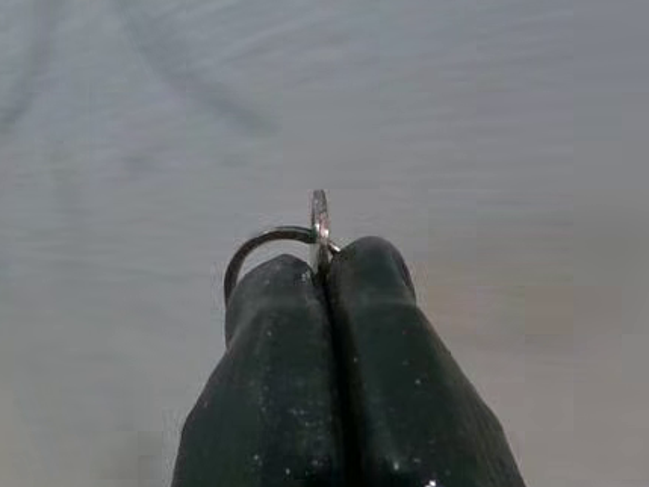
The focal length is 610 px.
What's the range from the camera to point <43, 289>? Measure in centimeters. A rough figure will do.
Roughly 20 centimeters
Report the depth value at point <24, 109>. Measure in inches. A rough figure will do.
Roughly 6 inches
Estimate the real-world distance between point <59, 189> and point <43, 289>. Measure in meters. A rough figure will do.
Roughly 0.04 meters
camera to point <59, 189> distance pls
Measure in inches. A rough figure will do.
Roughly 7 inches
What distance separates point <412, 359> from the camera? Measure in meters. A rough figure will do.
Roughly 0.07 meters
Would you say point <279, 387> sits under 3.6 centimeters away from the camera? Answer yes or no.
No
